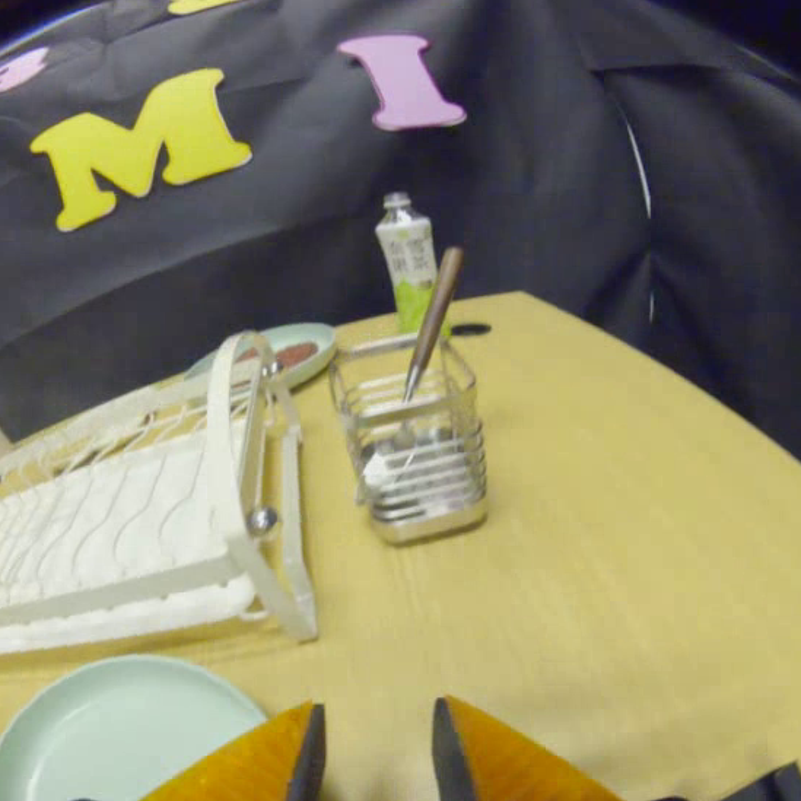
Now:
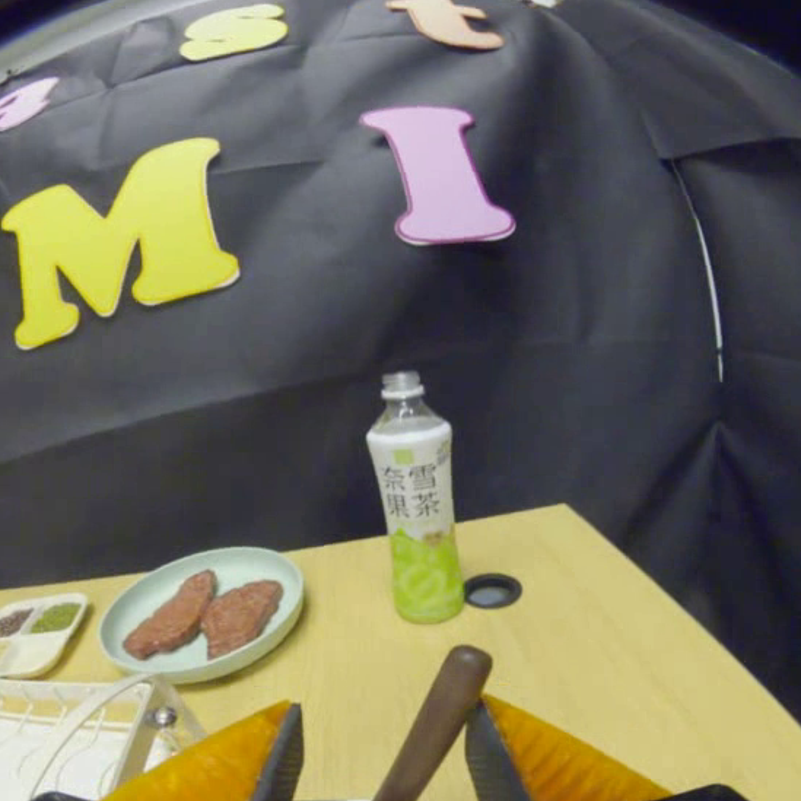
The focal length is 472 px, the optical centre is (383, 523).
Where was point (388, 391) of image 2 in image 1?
[387, 203]
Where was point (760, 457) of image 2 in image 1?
[687, 276]
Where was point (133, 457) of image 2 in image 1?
[175, 292]
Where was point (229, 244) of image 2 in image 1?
[241, 137]
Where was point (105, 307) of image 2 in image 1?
[140, 189]
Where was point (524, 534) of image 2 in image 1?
[495, 306]
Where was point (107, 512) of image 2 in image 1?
[153, 341]
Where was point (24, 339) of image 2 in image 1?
[65, 223]
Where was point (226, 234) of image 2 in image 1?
[238, 131]
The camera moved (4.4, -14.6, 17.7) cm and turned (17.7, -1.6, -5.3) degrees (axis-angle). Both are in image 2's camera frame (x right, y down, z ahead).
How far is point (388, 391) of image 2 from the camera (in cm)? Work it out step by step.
Same point in image 1: (387, 203)
Lens distortion: too large to triangulate
Estimated depth ≈ 29.8 cm
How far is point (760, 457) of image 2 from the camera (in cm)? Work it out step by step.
Same point in image 1: (687, 276)
Lens distortion: too large to triangulate
Estimated depth ≈ 52.8 cm
